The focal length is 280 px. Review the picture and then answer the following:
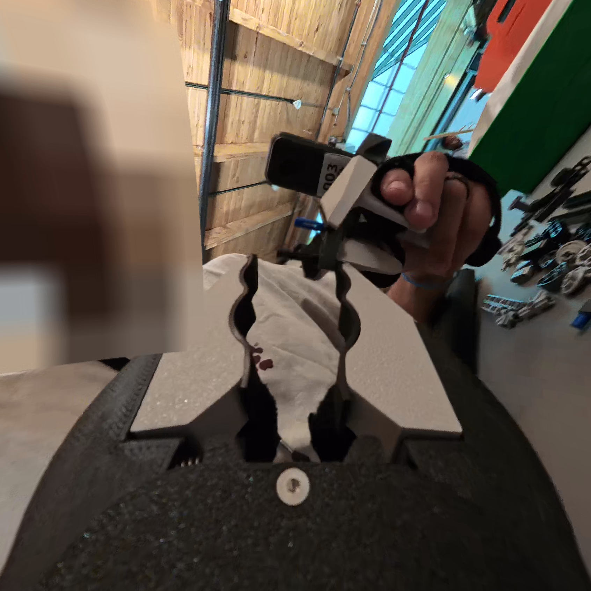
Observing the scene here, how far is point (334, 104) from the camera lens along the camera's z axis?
15.723 feet

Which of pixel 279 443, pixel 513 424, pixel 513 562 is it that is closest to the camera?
pixel 513 562

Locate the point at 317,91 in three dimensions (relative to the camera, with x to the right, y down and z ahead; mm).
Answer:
(352, -3299, 4512)

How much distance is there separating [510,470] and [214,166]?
13.550 feet

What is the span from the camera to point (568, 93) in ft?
1.117

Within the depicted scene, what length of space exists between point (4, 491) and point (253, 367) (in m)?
0.210

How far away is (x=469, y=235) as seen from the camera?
0.197 metres

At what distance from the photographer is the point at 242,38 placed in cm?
295.4

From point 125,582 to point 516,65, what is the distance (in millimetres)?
559

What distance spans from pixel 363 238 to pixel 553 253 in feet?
0.519

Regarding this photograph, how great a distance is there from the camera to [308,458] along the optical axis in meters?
0.272

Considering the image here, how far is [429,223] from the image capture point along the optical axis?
0.500 feet

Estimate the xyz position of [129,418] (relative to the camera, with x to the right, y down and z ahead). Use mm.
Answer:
(-38, 28, 65)

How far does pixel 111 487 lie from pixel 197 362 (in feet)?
0.104

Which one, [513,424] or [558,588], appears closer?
[558,588]

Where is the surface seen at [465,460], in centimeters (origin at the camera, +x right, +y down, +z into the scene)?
(3.4, 3.3, 5.7)

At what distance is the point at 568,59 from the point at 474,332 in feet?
1.151

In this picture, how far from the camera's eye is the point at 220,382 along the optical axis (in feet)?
0.242

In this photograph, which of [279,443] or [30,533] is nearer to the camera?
[30,533]

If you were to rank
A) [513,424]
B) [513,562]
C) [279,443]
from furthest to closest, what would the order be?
[279,443], [513,424], [513,562]

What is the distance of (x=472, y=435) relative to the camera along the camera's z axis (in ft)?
0.200

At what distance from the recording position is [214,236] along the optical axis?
13.924 feet

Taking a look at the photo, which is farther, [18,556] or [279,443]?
[279,443]
